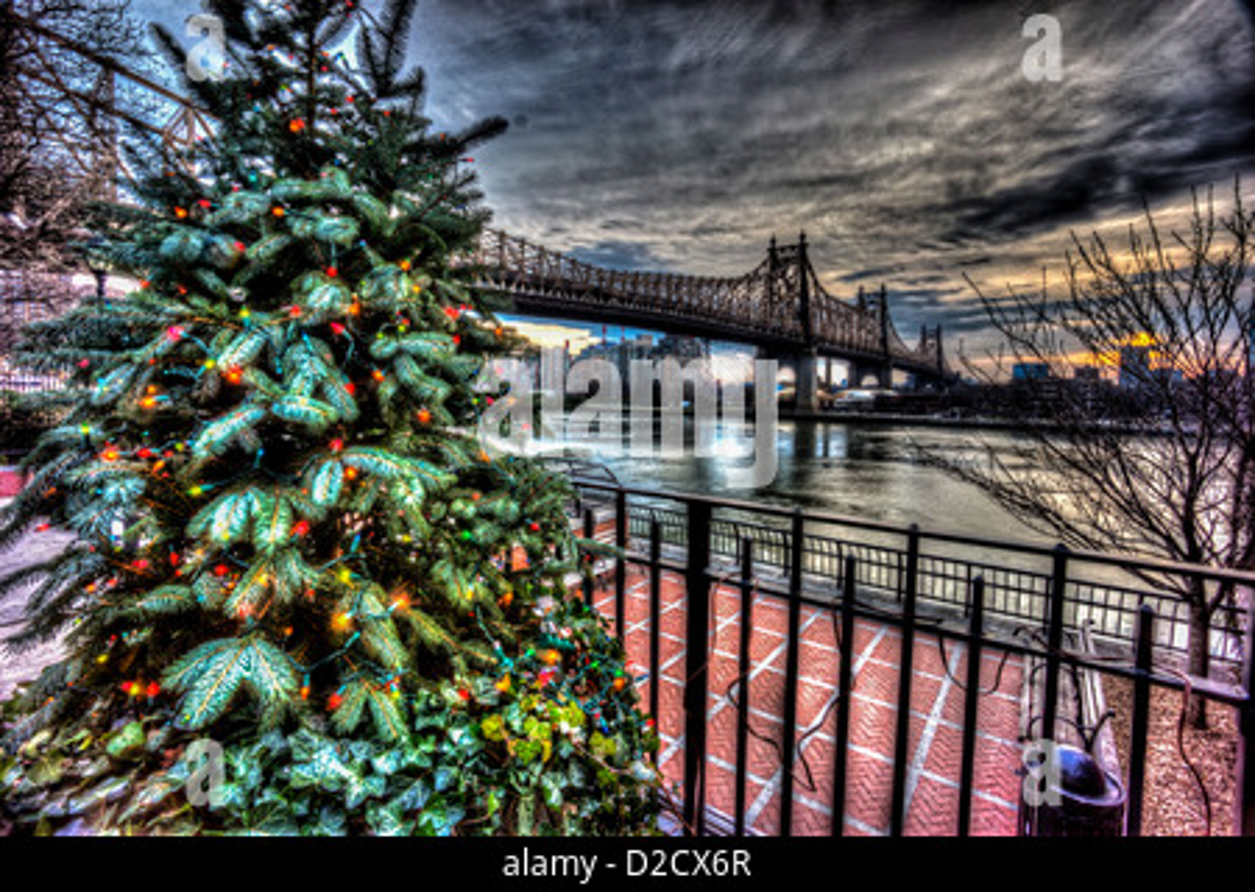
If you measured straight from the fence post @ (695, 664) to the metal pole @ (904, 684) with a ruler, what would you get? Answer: About 62 cm.
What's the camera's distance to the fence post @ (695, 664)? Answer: About 197 cm.
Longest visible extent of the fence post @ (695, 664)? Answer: About 105 cm.
